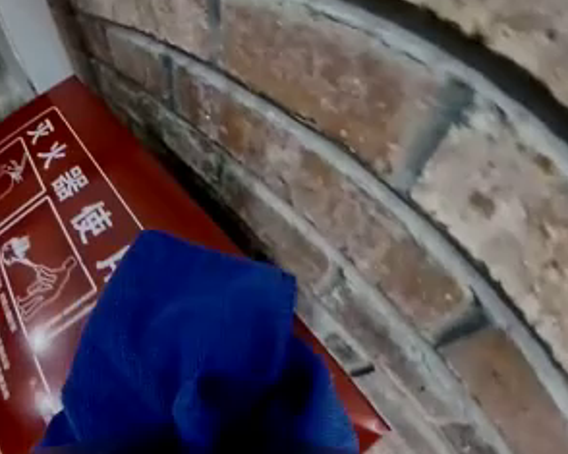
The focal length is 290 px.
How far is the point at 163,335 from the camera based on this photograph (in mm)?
99

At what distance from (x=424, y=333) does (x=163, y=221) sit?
5.86 inches

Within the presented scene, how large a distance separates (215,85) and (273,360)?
0.16 metres

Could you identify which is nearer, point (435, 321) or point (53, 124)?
point (435, 321)

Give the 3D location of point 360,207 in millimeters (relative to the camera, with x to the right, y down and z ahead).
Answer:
(36, -9, 145)

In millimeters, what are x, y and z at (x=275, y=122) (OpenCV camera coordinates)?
(-3, -55, 157)

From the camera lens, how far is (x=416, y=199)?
12.1 cm

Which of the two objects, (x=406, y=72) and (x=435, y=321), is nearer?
(x=406, y=72)

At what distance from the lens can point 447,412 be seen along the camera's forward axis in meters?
0.16

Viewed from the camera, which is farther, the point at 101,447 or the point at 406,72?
the point at 406,72

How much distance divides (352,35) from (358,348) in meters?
0.19

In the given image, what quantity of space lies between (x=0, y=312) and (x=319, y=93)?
19.4cm

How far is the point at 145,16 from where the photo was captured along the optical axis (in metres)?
0.18

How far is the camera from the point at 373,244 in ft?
0.49

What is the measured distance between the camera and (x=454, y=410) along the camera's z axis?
5.97 inches

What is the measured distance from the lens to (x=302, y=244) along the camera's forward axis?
0.649 ft

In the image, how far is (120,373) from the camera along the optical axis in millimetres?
89

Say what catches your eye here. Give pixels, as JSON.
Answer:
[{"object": "cloth", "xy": [186, 354]}]
